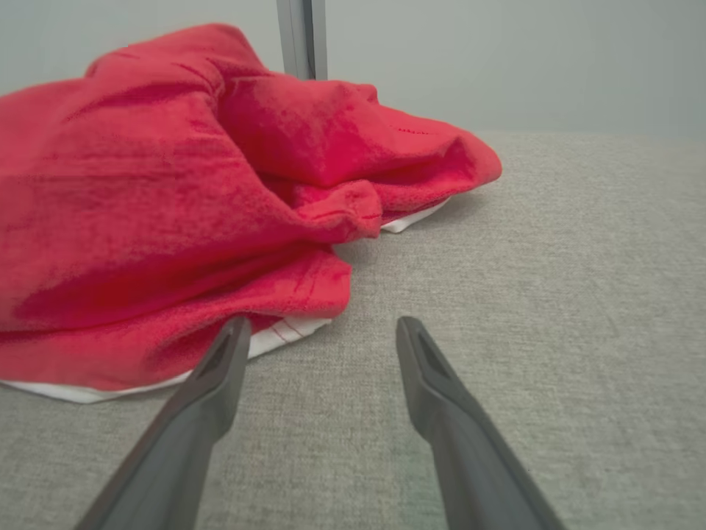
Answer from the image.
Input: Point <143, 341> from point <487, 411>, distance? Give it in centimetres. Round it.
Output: Approximately 10 cm.
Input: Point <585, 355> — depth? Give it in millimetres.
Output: About 121 mm.
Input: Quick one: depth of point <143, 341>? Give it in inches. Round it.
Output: Somewhere near 4 in.
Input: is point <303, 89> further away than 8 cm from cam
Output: yes
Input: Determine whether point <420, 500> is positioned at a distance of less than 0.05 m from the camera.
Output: no
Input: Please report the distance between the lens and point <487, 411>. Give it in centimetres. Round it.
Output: Somewhere near 10 cm.
